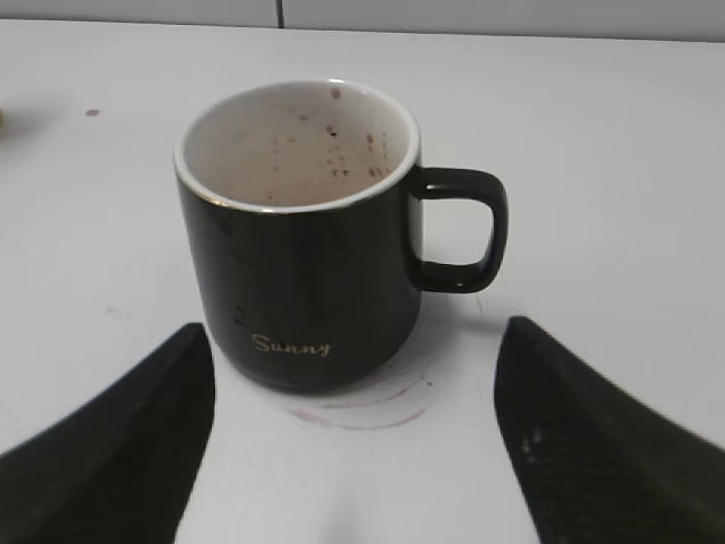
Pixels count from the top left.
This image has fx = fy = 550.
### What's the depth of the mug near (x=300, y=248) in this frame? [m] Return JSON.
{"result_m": 0.162}

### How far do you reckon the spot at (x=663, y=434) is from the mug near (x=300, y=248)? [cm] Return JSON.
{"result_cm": 10.7}

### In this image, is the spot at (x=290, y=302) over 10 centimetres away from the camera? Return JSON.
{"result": true}

